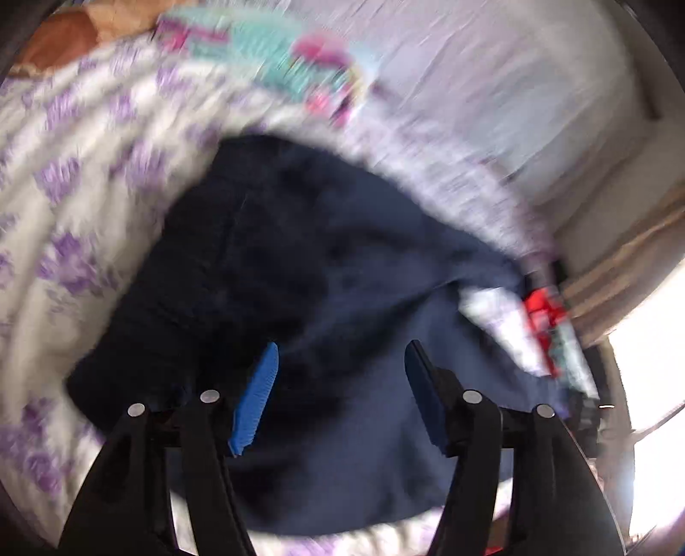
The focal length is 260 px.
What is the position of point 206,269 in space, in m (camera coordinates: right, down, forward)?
(-0.076, -0.007, 0.138)

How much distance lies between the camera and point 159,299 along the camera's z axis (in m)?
0.114

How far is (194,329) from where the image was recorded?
0.394ft

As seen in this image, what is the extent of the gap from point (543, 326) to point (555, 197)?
26.80 inches

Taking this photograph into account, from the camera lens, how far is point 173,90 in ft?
0.640

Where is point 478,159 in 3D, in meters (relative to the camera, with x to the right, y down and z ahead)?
(0.456, -0.403, 0.711)

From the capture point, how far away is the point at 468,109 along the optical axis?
62.3 cm

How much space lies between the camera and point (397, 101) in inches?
26.36

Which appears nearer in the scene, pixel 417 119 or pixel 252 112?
pixel 252 112

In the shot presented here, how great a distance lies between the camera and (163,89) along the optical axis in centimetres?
18.4

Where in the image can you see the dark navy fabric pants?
(300, 265)

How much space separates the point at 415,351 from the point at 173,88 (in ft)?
1.146

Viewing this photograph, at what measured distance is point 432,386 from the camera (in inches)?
3.23

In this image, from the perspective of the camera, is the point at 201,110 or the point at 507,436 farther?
the point at 201,110

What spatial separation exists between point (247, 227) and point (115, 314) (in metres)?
0.103

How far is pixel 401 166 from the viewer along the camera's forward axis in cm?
49.0

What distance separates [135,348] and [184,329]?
29mm

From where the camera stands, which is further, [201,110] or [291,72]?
[291,72]
